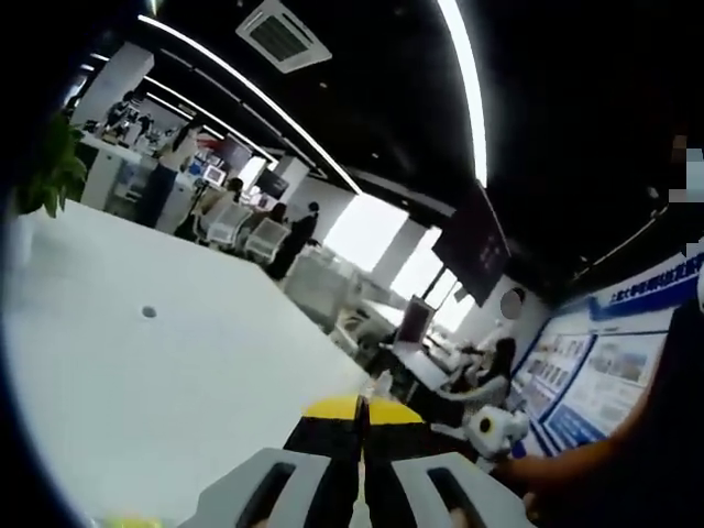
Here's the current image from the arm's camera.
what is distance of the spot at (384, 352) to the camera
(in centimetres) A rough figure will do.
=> about 96 cm
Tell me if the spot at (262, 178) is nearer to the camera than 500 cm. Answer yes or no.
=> yes
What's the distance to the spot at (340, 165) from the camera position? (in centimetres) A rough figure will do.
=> about 434 cm
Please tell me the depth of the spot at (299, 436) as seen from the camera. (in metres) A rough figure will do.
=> about 0.07 m
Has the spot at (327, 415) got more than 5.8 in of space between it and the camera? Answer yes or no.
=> no
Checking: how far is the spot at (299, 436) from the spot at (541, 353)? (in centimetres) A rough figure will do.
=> about 367 cm
